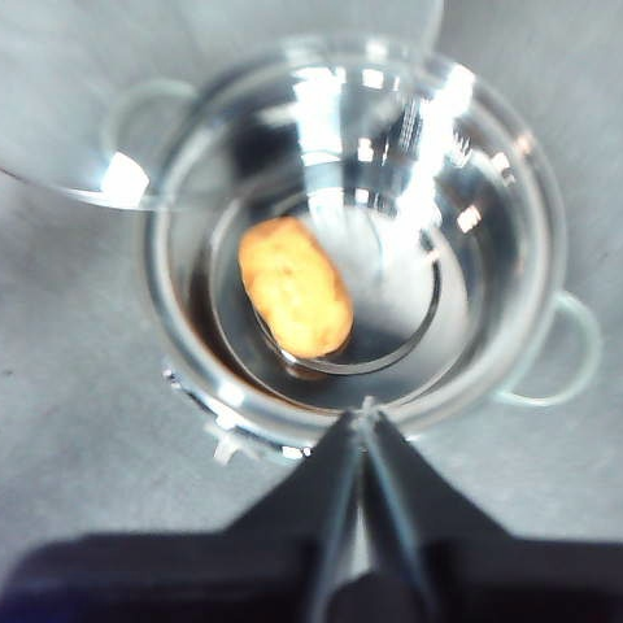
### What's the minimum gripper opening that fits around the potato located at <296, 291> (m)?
0.054

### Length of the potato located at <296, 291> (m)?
0.092

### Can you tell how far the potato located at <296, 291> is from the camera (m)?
0.343

